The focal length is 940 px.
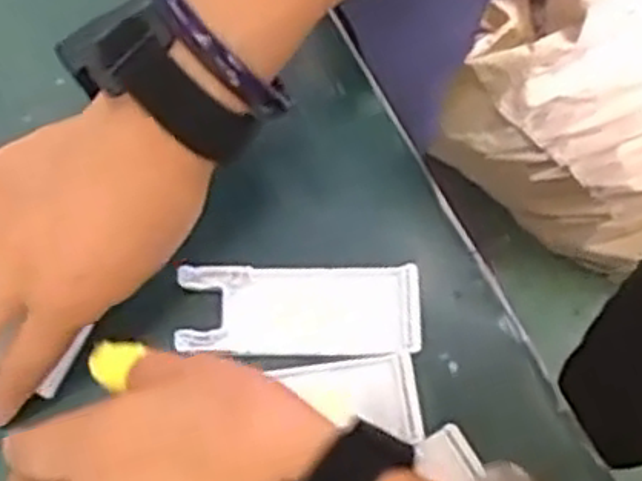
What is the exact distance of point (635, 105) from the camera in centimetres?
89.5

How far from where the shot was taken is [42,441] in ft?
1.134

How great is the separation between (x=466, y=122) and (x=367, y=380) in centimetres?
48.6

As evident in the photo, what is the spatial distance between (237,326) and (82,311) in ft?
0.255

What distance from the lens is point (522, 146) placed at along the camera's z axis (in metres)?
0.896

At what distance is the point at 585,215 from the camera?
1.061m

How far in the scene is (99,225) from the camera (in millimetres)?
355

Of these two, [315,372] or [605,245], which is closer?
[315,372]

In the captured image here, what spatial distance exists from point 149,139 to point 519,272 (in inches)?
35.26

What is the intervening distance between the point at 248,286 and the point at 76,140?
4.35 inches

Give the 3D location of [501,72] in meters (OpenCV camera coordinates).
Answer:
(0.151, -0.140, 0.796)

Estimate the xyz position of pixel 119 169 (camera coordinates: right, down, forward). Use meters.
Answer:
(-0.076, -0.027, 0.351)

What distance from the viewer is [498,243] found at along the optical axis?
1183mm

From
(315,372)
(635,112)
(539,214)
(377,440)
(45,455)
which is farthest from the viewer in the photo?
(539,214)

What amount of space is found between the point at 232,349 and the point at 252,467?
110mm

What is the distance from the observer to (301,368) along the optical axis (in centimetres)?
41.4

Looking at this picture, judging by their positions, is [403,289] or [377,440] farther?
[403,289]

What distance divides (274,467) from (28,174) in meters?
0.147

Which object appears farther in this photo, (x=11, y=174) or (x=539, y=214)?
(x=539, y=214)

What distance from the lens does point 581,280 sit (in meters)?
1.200

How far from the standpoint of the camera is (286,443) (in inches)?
12.28

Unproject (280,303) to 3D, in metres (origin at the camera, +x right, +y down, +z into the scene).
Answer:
(-0.018, 0.028, 0.420)

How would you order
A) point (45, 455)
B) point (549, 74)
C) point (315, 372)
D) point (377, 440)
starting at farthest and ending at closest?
point (549, 74) > point (315, 372) > point (45, 455) > point (377, 440)
